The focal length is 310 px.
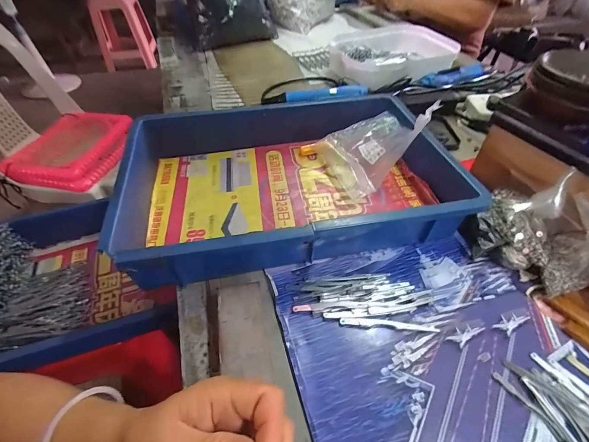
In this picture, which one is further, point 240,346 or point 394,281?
point 394,281

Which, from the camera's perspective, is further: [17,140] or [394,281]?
[17,140]

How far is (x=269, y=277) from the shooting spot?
0.369 m

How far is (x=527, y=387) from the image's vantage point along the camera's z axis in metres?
0.290

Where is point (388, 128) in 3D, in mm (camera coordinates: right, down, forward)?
(155, -152, 507)

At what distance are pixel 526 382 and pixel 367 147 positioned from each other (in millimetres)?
361

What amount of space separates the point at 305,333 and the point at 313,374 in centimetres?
4.0

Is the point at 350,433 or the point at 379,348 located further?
the point at 379,348

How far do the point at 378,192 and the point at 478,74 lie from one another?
1.629 ft

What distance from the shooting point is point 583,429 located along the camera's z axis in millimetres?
264

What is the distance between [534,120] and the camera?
400 mm

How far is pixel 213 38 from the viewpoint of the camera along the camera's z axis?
3.055ft

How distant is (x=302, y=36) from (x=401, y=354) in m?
1.023

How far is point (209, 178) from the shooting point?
490 millimetres

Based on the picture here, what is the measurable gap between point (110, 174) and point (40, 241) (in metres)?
0.374

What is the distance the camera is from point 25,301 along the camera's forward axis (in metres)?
0.510

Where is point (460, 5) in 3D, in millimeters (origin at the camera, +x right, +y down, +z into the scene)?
(546, -706, 1013)

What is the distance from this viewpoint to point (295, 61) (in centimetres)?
87.5

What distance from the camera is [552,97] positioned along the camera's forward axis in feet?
1.256

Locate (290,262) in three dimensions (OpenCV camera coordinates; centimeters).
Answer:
(-0.5, 5.1, 38.1)

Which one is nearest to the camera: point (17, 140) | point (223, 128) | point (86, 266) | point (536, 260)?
point (536, 260)

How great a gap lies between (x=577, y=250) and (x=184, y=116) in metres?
0.550

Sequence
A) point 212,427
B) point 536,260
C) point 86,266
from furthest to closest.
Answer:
point 86,266
point 536,260
point 212,427
